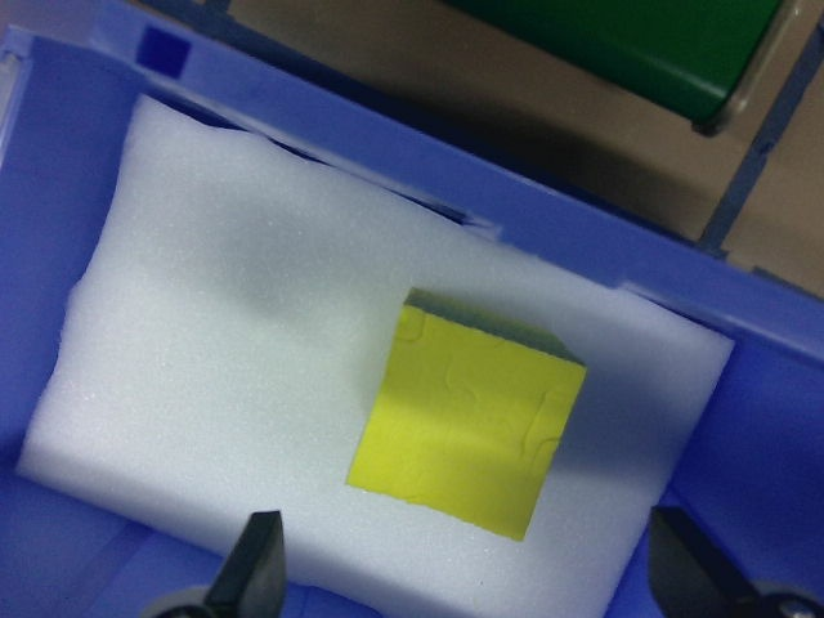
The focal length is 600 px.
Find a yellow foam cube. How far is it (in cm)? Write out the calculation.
Position in the image: (464, 429)
Edges: (379, 393), (552, 456)
Size in the image = sqrt((552 - 379)**2 + (456 - 393)**2) = 184 px
True size ~ 5.9 cm
Distance = focal length * true size / size in the image = 600 * 5.9 / 184 = 19.2 cm
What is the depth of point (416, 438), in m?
0.193
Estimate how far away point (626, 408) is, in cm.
24.9
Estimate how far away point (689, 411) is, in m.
0.250
